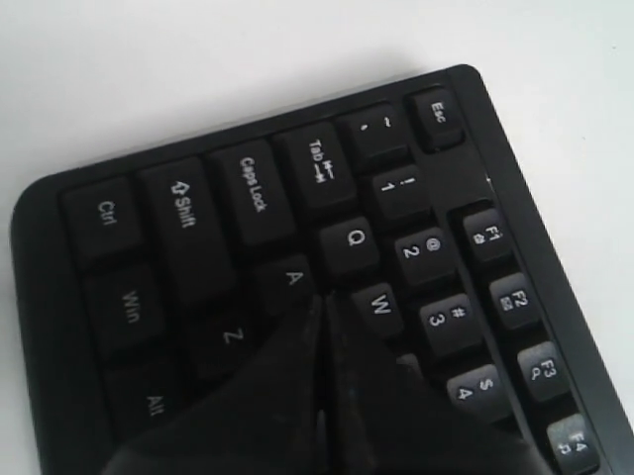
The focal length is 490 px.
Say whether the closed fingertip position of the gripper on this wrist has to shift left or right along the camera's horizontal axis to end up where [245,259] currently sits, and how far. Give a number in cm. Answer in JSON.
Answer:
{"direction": "left", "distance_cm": 2.0}

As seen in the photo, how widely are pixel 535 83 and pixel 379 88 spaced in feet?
0.218

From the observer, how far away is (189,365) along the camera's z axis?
12.0 centimetres

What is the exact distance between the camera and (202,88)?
15.5 centimetres

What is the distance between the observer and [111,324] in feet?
0.392

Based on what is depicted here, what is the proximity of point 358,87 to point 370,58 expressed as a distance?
0.012 metres

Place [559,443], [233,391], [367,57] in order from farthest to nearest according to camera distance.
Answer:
[367,57] → [559,443] → [233,391]

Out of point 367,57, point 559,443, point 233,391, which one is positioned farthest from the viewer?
point 367,57

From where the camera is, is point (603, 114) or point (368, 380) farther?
point (603, 114)

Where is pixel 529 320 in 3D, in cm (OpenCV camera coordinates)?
(5.6, 2.7, 13.0)

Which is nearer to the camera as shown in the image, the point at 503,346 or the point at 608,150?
the point at 503,346

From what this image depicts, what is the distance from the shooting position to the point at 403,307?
0.129 m

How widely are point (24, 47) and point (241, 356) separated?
0.115 metres

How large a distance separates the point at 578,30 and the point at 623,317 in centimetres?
10.5

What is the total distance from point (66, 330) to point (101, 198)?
33 mm

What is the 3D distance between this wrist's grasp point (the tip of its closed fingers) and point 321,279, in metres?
0.019

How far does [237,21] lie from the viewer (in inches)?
6.41

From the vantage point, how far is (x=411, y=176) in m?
0.136

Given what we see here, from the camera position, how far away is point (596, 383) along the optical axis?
130 mm

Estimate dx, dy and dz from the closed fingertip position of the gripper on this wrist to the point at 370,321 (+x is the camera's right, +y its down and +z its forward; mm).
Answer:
(12, -7, 5)

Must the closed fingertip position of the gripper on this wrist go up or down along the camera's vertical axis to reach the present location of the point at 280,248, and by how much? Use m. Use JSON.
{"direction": "up", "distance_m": 0.026}

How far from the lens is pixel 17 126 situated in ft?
0.470

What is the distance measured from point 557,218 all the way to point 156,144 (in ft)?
0.431

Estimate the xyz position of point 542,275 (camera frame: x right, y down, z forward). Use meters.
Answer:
(0.062, 0.016, 0.135)

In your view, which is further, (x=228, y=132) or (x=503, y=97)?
(x=503, y=97)

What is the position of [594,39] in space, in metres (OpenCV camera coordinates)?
(0.104, -0.067, 0.184)

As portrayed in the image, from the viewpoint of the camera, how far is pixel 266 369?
0.079 meters
